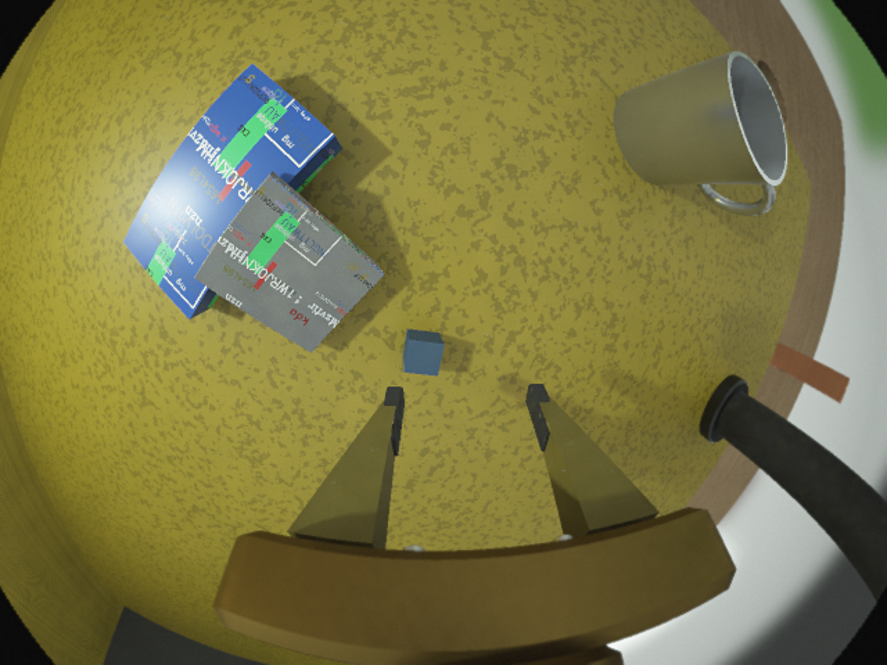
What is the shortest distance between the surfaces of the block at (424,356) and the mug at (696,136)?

18.2 centimeters

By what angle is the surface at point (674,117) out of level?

90 deg

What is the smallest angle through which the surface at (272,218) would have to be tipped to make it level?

23 deg

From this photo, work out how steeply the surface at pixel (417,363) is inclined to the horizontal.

0 deg

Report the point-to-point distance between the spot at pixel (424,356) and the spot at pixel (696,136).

20.2 centimeters

